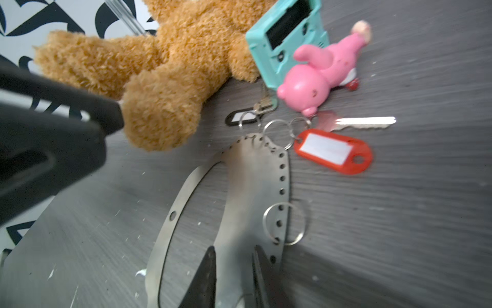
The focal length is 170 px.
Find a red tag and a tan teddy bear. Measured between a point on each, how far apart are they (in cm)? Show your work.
Red tag: pixel (342, 153), depth ≈ 10.7 cm
Tan teddy bear: pixel (166, 71), depth ≈ 17.8 cm
Offset across the image ≈ 15.9 cm
Depth offset = 17.8 - 10.7 = 7.1 cm
Total distance = sqrt(offset across the image^2 + depth offset^2) = sqrt(15.9^2 + 7.1^2) = 17.4 cm
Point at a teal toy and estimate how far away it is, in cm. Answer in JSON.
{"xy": [289, 27], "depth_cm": 14.4}
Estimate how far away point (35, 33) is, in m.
0.48
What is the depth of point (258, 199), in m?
0.12
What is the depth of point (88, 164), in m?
0.07
